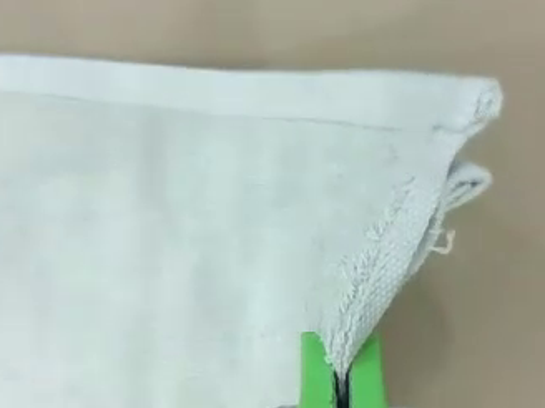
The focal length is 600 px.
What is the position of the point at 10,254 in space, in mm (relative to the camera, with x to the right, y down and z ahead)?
(-124, 23, 267)

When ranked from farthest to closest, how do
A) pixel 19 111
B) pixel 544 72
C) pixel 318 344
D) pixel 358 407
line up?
pixel 19 111 → pixel 544 72 → pixel 318 344 → pixel 358 407

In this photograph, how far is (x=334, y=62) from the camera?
246mm

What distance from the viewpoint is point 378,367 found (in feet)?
0.42

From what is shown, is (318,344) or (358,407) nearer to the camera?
(358,407)

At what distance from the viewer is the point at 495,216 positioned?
24.5 centimetres

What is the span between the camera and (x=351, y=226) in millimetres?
250

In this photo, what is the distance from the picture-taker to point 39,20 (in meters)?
0.26

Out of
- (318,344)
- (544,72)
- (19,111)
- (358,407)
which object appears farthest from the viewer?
(19,111)

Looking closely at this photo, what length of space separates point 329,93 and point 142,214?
0.314 ft

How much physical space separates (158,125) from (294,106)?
59 mm

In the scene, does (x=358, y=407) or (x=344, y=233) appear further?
(x=344, y=233)

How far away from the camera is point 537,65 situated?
0.24m

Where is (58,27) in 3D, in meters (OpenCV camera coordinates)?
(-0.098, -0.080, 0.256)

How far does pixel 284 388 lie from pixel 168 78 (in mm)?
145

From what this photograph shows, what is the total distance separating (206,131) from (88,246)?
2.93 inches

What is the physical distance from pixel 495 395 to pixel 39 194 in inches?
8.98

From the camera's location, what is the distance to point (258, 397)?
26.2cm

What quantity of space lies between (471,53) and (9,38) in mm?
210

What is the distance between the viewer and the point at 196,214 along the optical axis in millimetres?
257

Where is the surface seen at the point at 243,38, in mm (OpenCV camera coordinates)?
(-13, -70, 249)

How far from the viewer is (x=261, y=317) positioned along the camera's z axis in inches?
10.15
